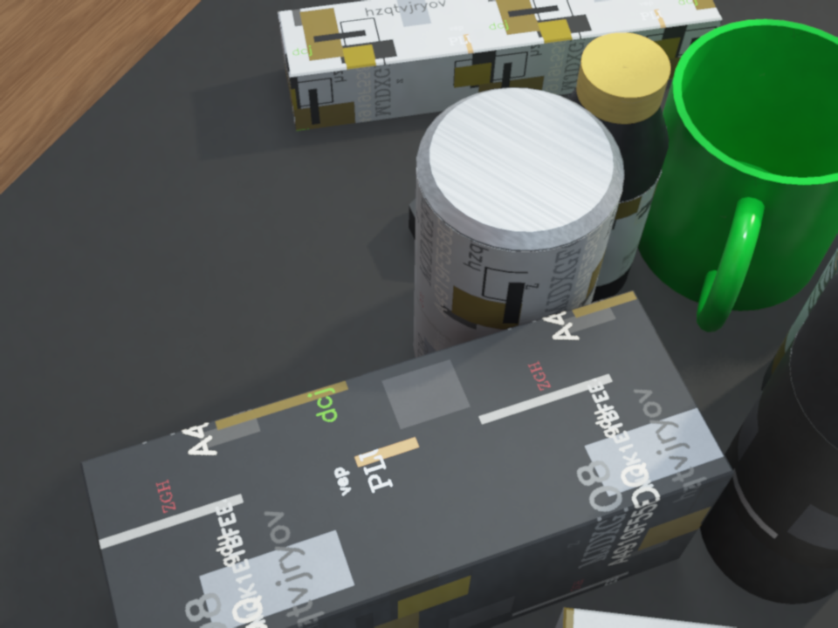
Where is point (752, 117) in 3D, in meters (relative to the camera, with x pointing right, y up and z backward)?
(0.144, 0.085, -0.475)

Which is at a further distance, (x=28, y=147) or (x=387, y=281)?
(x=28, y=147)

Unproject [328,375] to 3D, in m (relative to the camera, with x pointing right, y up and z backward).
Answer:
(-0.036, -0.025, -0.443)

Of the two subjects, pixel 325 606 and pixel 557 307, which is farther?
pixel 557 307

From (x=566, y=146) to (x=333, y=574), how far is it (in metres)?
0.151

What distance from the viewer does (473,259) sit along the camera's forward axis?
34.4 cm

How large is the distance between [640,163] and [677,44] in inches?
5.75

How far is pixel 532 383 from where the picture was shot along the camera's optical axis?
352mm

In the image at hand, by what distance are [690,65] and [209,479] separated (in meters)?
0.244

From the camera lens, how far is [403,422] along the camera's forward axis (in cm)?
34.4

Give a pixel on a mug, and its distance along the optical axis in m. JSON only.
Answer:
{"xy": [760, 126], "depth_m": 0.478}

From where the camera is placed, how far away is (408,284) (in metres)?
0.467

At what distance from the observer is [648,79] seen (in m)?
0.368

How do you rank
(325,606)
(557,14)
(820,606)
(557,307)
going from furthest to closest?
(557,14)
(820,606)
(557,307)
(325,606)

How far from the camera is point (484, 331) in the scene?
37.7 centimetres

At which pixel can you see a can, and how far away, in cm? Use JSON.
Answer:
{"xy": [509, 214], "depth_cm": 33.5}

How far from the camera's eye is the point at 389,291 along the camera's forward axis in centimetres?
46.5

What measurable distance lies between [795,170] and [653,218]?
0.079 meters

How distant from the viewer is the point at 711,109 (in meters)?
0.470
